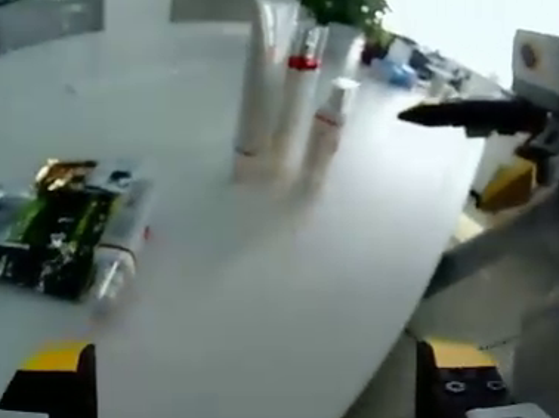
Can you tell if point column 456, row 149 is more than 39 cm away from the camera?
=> Yes
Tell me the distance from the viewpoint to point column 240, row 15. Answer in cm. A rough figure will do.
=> Estimated at 255 cm.
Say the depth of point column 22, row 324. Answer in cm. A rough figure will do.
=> Roughly 15 cm.
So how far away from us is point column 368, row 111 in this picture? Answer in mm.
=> Roughly 604 mm from the viewpoint.
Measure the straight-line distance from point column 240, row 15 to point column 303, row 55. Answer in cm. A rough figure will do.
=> They're about 284 cm apart.
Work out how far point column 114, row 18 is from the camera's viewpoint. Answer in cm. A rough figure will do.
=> About 199 cm from the camera.
